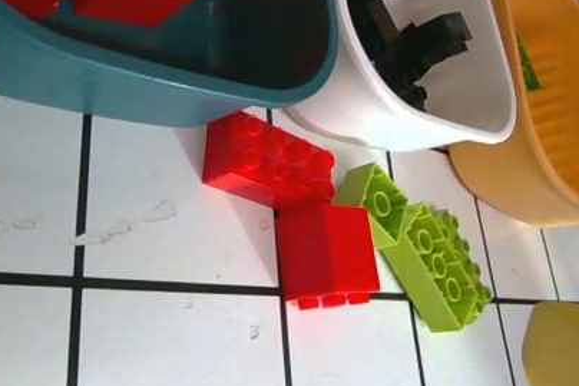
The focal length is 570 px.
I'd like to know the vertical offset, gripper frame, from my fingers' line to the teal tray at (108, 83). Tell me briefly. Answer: About 0.2 inches up.
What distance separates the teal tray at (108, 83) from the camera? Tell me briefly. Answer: The camera is 6.9 inches from the teal tray at (108, 83).
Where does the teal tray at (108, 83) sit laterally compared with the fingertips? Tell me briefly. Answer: Roughly 1.6 inches left for the teal tray at (108, 83).
